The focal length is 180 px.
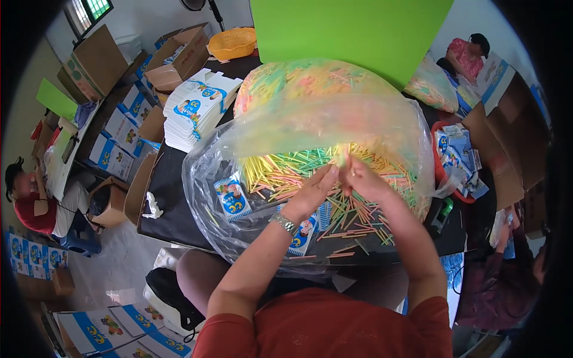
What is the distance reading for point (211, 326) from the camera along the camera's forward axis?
0.650 ft

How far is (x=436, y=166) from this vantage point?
381 millimetres

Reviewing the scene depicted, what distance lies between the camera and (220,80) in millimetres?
556

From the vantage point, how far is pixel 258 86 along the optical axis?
0.43 m

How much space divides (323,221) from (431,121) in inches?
27.19

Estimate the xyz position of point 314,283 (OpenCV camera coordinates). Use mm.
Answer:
(130, 366, 598)

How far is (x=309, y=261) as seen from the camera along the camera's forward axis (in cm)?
38.6

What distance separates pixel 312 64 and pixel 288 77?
0.09m

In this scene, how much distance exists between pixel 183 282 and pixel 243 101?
0.48m

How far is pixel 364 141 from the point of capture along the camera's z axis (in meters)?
0.43

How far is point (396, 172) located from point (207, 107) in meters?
0.59

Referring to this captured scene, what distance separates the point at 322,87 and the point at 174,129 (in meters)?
0.47

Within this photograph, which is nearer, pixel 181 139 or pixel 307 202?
pixel 307 202

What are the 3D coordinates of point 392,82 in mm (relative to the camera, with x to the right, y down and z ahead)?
(437, -393, 524)

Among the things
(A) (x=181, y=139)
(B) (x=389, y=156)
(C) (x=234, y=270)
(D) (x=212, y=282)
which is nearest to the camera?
(C) (x=234, y=270)

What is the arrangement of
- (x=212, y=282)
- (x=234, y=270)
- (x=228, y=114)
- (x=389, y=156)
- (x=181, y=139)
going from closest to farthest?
(x=234, y=270), (x=212, y=282), (x=389, y=156), (x=181, y=139), (x=228, y=114)

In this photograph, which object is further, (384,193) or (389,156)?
(389,156)

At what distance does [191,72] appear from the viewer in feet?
2.71

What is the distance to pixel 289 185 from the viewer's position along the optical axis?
1.488 feet

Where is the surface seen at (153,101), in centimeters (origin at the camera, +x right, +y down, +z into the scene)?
(-132.2, -87.4, 143.6)

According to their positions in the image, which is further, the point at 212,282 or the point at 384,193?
the point at 212,282

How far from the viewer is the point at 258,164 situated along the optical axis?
18.17 inches

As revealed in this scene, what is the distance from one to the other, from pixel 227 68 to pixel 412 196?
104.3 centimetres
